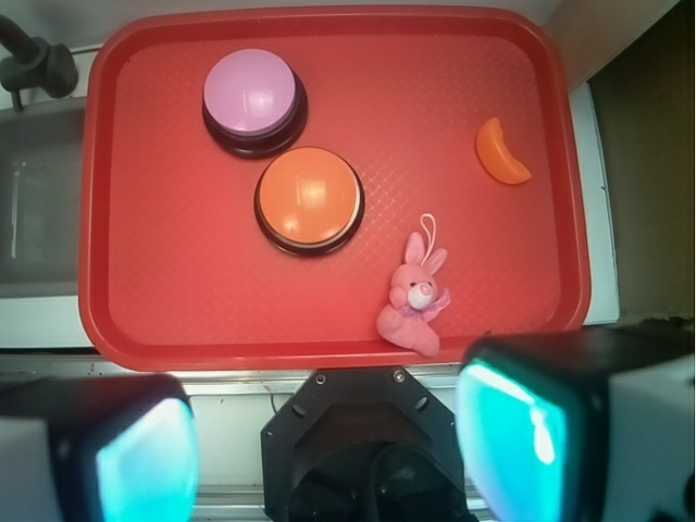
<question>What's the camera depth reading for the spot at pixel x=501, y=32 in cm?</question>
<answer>Its depth is about 30.6 centimetres.</answer>
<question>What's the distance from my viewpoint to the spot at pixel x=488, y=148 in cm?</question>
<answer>Roughly 29.1 centimetres.</answer>
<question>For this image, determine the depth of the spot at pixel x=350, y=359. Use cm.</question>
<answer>The spot at pixel x=350, y=359 sits about 26.9 centimetres away.</answer>
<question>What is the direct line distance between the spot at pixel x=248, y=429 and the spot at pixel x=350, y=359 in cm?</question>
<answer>9.8 centimetres or so.</answer>
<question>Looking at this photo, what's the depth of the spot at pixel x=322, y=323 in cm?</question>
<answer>Close to 28.5 centimetres.</answer>
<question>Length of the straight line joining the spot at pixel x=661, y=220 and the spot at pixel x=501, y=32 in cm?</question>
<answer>21.0 centimetres or so.</answer>
